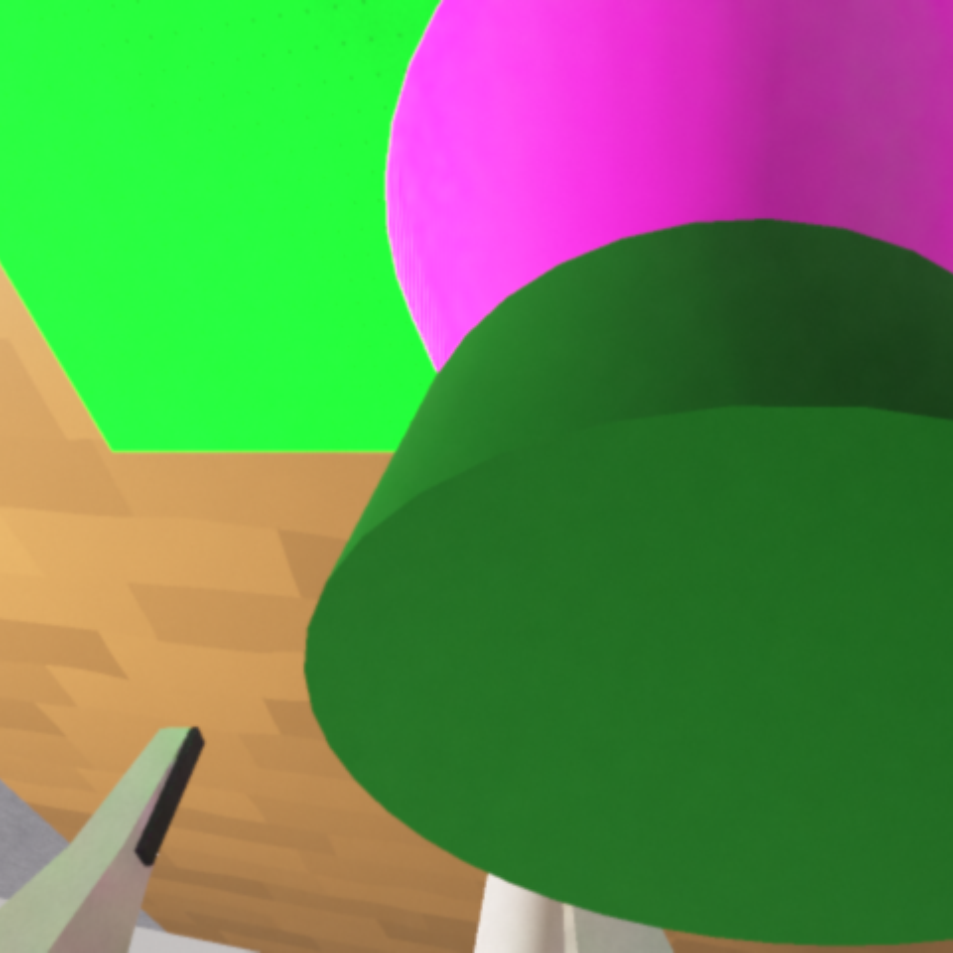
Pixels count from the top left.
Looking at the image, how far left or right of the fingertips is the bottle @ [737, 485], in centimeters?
Right by 2.9 centimeters
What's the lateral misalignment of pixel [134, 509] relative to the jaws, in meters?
Left by 0.164 meters
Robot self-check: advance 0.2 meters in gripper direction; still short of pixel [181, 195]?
No
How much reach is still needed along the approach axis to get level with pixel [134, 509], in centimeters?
About 18.4 centimeters
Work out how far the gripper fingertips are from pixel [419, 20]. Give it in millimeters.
About 179 millimeters
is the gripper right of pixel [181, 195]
Yes
